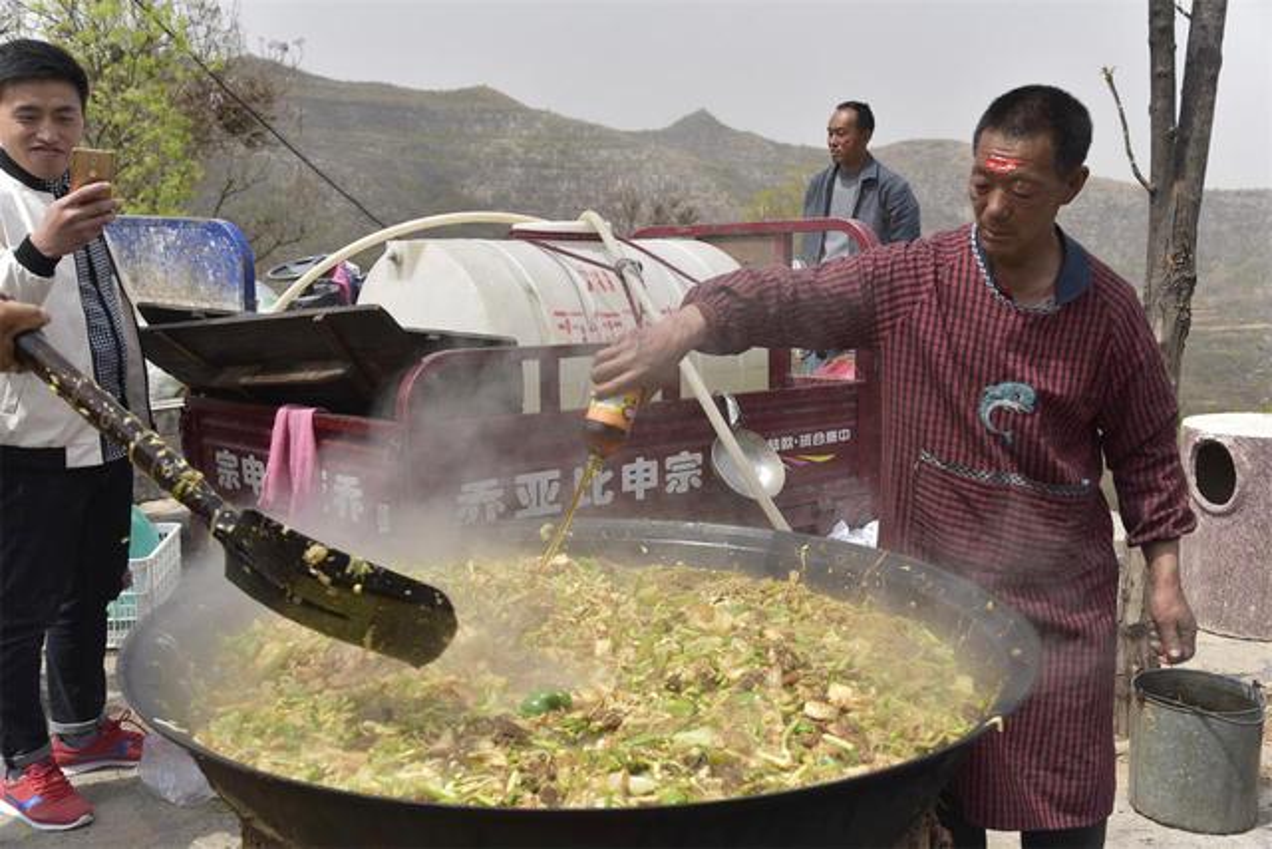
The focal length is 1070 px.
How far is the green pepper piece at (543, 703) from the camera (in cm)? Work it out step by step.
Edge pixels: (521, 707), (572, 698)
Actual size: about 10.6 cm
Apparent size = sqrt((572 - 521)^2 + (707 - 698)^2) = 52 px
Distance = focal length * actual size / apparent size = 1070 * 10.6 / 52 = 218.1 cm
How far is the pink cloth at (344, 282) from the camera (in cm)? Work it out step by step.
Edge pixels: (345, 260), (345, 304)
Actual size: about 26.4 cm
Apparent size = 304 - 260 = 44 px
Distance = focal length * actual size / apparent size = 1070 * 26.4 / 44 = 642.0 cm
